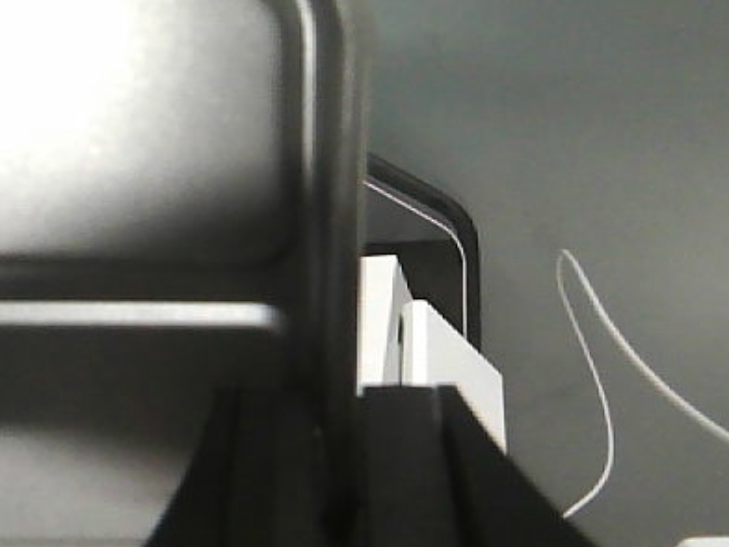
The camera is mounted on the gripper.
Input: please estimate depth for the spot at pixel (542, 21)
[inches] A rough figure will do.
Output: About 36 inches
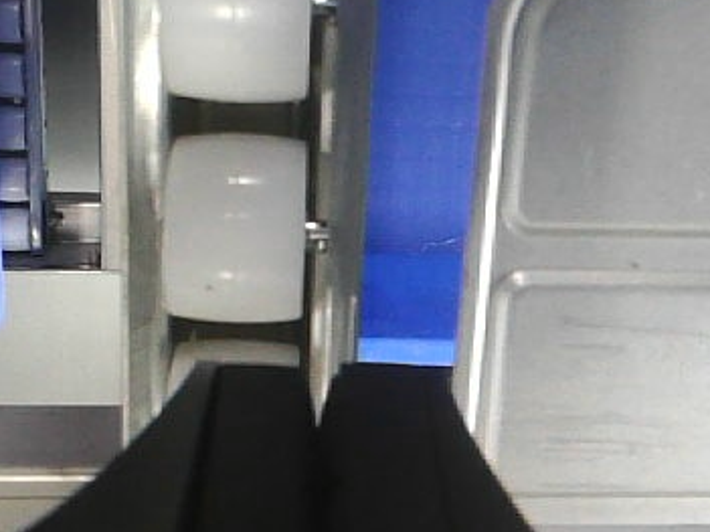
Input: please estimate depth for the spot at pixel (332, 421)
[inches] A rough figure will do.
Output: About 4 inches
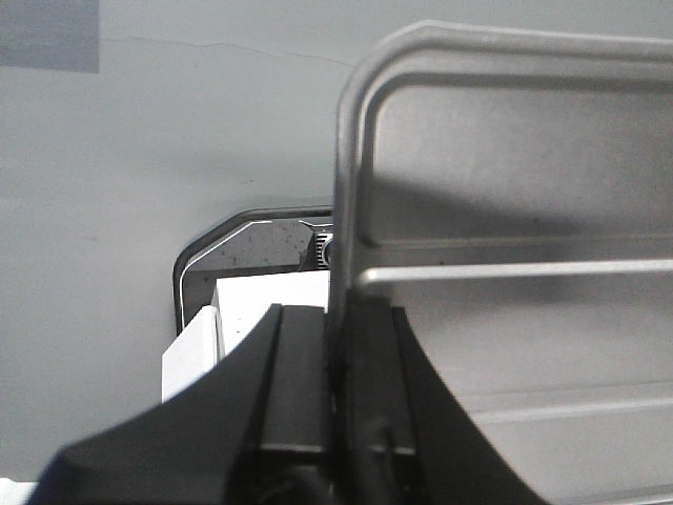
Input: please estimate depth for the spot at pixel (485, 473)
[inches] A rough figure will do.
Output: About 3 inches
